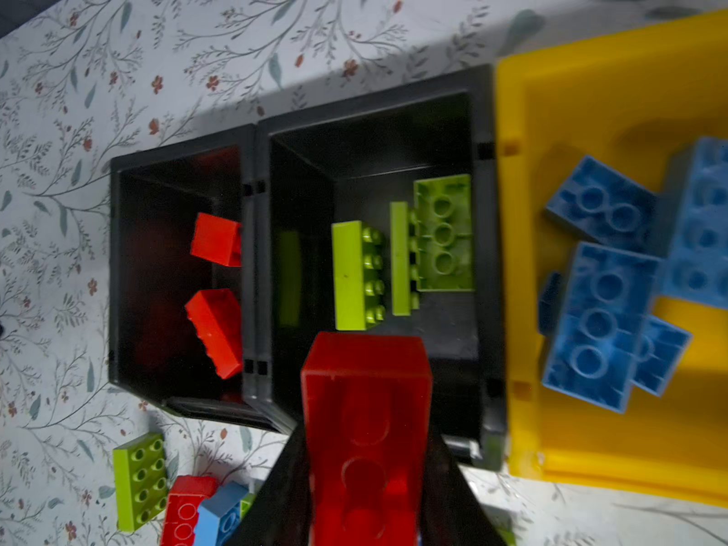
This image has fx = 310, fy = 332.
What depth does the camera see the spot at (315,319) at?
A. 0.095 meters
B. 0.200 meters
B. 0.200 meters

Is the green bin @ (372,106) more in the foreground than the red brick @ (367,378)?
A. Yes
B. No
B. No

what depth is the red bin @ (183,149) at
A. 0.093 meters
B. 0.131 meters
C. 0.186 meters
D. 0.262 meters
C. 0.186 meters

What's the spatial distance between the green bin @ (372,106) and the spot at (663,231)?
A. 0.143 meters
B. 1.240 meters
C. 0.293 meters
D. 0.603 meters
A. 0.143 meters

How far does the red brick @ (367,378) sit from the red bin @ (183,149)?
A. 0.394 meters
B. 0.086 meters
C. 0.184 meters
C. 0.184 meters

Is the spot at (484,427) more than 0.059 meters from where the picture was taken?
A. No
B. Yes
B. Yes

